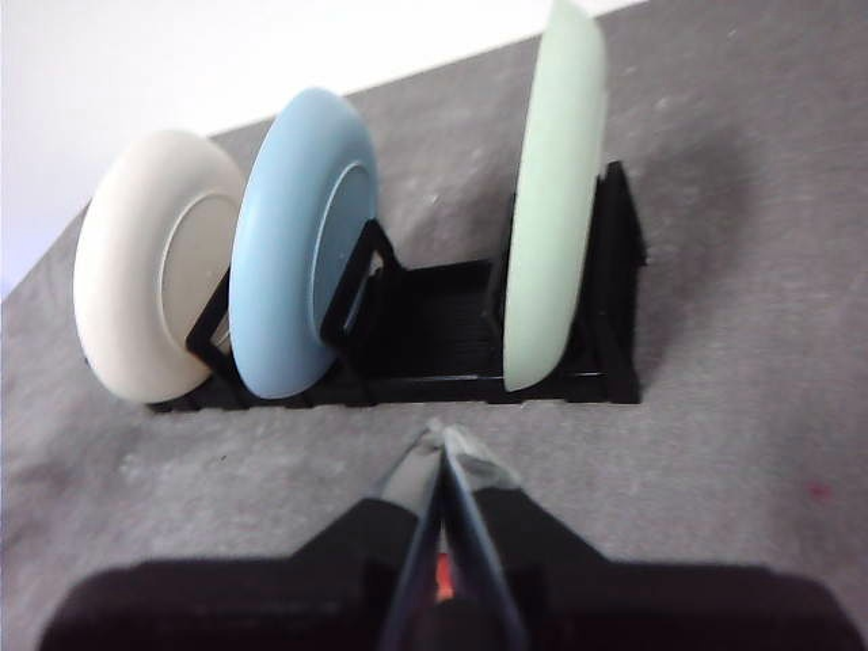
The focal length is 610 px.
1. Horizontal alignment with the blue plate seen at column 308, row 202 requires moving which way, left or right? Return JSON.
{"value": "left"}
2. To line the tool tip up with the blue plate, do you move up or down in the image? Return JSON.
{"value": "up"}
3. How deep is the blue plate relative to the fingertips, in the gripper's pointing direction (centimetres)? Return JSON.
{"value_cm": 20.6}
